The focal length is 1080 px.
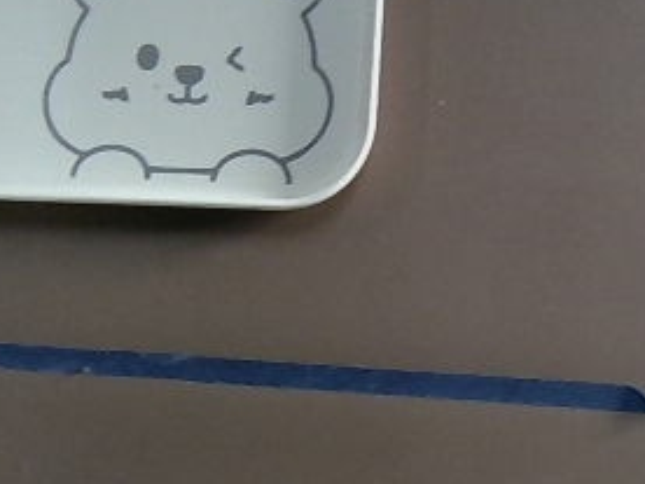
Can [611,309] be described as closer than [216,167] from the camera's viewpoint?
Yes

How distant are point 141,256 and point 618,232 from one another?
0.182 meters

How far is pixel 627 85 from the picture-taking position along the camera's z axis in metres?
0.405

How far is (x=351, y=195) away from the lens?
416 millimetres

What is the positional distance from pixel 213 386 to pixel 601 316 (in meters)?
0.148

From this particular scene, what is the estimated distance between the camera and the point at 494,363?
0.396 m

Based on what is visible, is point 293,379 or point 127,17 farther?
point 127,17

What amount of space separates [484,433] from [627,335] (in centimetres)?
6.4

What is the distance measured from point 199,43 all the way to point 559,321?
0.580 ft

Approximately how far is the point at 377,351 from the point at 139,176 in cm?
11.5

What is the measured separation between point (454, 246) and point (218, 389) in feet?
0.341

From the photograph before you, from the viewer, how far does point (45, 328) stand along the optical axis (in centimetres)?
42.7

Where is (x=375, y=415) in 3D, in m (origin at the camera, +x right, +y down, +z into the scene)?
(0.020, 0.064, 0.401)

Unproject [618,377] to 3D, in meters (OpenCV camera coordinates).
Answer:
(0.109, 0.050, 0.388)

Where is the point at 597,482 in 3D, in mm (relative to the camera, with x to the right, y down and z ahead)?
(100, 88, 383)

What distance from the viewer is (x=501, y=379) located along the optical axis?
1.296ft

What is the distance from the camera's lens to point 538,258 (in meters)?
0.400

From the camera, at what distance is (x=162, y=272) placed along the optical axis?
42.3 cm

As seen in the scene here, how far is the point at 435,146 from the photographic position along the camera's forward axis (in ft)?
1.356

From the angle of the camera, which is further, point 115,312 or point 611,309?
point 115,312

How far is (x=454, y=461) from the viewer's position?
1.289ft
